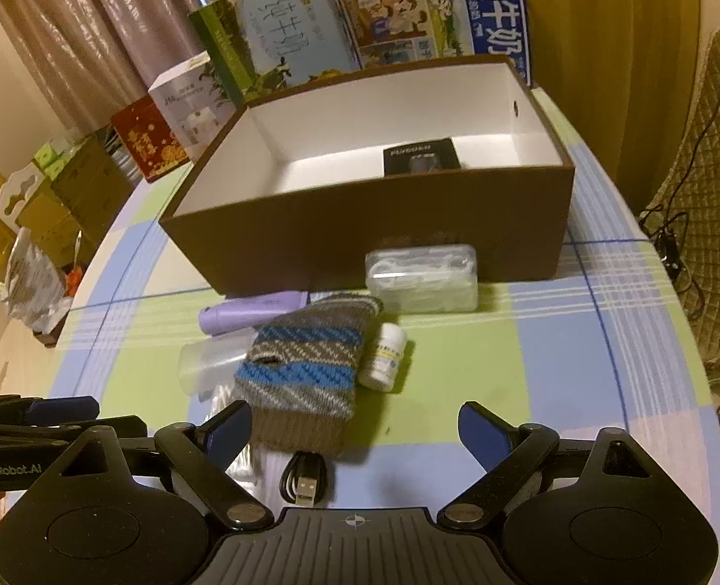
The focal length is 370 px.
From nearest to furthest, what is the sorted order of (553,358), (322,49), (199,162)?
(553,358) < (199,162) < (322,49)

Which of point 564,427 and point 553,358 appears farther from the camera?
point 553,358

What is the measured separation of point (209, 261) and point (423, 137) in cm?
31.6

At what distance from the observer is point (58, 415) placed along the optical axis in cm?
17.8

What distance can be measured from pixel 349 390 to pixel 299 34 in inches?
19.78

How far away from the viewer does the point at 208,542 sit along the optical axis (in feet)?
0.147

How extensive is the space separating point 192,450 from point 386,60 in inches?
24.06

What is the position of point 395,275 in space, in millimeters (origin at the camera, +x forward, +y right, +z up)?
(288, 28, 13)

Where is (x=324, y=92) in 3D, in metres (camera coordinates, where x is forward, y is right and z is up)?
(0.424, -0.044, 0.256)

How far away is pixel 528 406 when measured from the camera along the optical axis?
0.784ft

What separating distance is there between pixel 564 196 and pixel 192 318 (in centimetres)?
38.1

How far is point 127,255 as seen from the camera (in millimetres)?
518

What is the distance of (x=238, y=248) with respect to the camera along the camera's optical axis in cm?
31.8

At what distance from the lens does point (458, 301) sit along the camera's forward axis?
0.959 ft

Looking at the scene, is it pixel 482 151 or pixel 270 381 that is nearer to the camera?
pixel 270 381

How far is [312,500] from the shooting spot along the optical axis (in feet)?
0.726

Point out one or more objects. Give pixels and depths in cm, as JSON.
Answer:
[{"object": "knitted pouch", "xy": [308, 365], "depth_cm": 24.7}, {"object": "brown box", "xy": [405, 222], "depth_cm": 26.9}]

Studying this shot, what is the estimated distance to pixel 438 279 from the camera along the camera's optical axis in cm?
28.0
